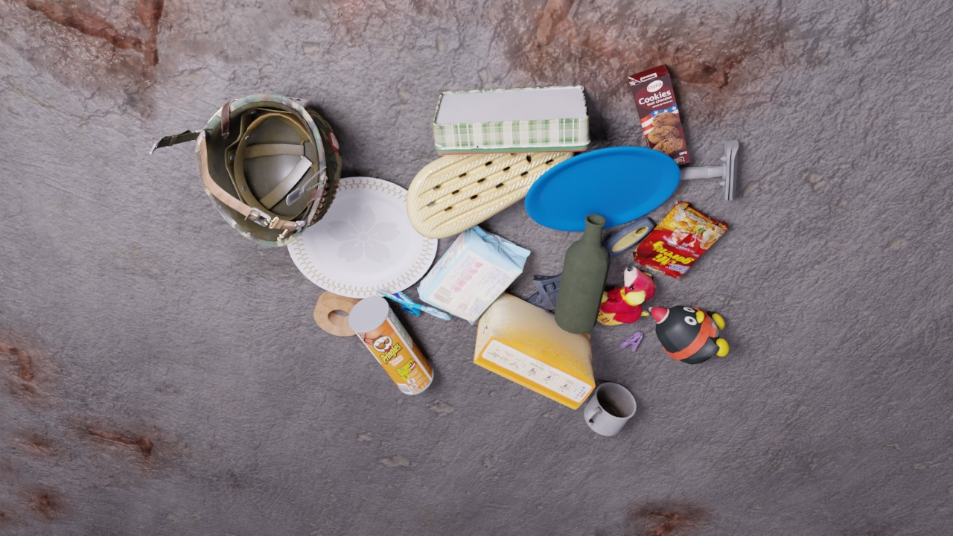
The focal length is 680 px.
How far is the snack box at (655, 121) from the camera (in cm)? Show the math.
Opposite edges: (653, 68), (679, 165)
Physical span across the line of sight ≈ 14.0 cm
Apparent span = √((679 − 653)² + (165 − 68)²) = 100 px
Distance = focal length × physical span / apparent span = 680 × 14.0 / 100 = 95.2 cm
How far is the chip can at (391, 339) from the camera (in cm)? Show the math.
Opposite edges: (359, 301), (422, 392)
Physical span across the line of sight ≈ 20.0 cm
Apparent span = √((422 − 359)² + (392 − 301)²) = 111 px
Distance = focal length × physical span / apparent span = 680 × 20.0 / 111 = 122.5 cm
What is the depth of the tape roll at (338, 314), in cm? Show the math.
Opposite edges: (315, 322), (354, 331)
Physical span across the line of sight ≈ 7.2 cm
Apparent span = √((354 − 315)² + (331 − 322)²) = 40 px
Distance = focal length × physical span / apparent span = 680 × 7.2 / 40 = 122.4 cm
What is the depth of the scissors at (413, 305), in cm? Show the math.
Opposite edges: (381, 290), (446, 320)
Physical span across the line of sight ≈ 12.5 cm
Apparent span = √((446 − 381)² + (320 − 290)²) = 72 px
Distance = focal length × physical span / apparent span = 680 × 12.5 / 72 = 118.1 cm
